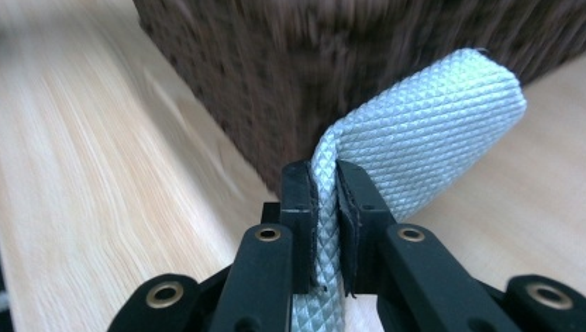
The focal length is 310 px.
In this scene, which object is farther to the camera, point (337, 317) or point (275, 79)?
point (275, 79)

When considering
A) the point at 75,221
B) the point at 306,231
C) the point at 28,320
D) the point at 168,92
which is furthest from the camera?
the point at 168,92

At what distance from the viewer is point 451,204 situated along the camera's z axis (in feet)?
0.56

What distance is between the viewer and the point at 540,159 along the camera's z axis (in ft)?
0.62

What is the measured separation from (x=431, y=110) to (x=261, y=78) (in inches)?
2.53

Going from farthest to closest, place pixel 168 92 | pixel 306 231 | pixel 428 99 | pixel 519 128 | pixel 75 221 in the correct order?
pixel 168 92
pixel 519 128
pixel 75 221
pixel 428 99
pixel 306 231

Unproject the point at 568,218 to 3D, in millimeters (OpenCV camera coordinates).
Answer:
(149, 29, 164)

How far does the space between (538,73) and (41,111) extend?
1.212ft

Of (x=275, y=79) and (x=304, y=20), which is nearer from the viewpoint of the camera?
(x=304, y=20)

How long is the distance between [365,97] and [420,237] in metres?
0.05

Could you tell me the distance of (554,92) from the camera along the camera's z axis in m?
0.22

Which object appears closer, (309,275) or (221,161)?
(309,275)

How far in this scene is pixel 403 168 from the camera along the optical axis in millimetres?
118

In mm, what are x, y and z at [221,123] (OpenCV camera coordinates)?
(-47, -28, 203)

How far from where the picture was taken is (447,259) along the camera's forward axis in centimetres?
6.2

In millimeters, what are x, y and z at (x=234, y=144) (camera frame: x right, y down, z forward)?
(-38, -14, 200)

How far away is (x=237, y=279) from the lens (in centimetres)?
5.7

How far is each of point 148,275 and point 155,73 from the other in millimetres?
167

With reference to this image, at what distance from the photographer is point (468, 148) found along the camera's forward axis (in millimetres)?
125

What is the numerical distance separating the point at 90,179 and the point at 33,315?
0.254 ft

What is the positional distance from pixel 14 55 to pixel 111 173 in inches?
7.35

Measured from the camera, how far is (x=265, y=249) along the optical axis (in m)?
0.07

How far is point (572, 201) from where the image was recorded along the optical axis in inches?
6.71
